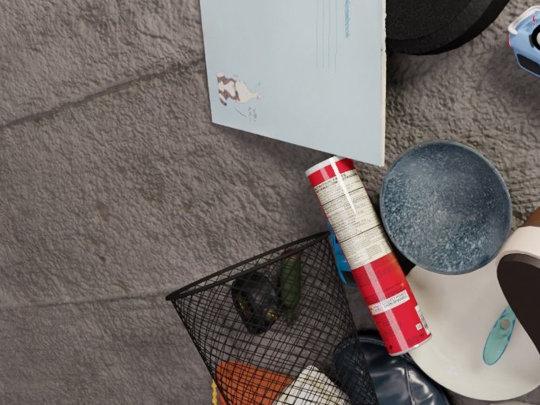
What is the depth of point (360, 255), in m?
0.743
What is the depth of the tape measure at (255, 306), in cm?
89.5
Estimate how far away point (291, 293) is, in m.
0.875
